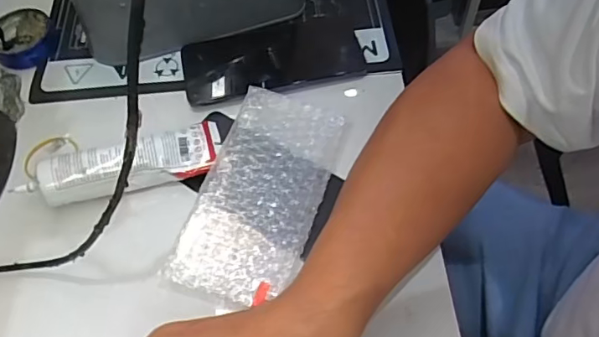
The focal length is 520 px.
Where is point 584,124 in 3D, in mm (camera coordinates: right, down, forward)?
(182, -28, 340)

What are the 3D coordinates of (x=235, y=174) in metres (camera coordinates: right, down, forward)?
(-0.048, 0.005, 0.396)

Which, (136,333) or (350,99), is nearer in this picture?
(136,333)

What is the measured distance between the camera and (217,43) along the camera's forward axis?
50.0 cm

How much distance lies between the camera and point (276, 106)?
1.436 feet

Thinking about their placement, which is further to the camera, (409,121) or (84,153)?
(84,153)

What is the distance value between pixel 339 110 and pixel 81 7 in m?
0.241

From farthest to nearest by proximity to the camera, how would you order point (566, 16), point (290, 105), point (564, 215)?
point (564, 215) → point (290, 105) → point (566, 16)

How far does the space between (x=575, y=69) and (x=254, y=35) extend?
0.950 ft

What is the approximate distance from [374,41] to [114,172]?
263 mm

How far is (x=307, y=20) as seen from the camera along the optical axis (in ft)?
1.682

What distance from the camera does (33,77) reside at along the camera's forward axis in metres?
0.495

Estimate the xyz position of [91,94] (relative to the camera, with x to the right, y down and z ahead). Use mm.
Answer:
(-190, -68, 475)

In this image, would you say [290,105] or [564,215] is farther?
[564,215]

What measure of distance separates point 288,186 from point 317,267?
0.419 ft

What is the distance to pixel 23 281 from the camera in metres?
0.374

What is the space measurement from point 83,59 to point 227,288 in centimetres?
27.9

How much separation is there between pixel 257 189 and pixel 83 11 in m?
0.229

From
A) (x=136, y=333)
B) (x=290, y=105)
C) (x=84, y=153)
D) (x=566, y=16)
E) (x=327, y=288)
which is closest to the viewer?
(x=327, y=288)

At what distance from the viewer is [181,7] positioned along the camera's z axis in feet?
1.599

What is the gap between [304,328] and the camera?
9.84 inches

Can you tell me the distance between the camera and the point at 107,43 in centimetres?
48.6

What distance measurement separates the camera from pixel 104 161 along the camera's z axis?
0.397m
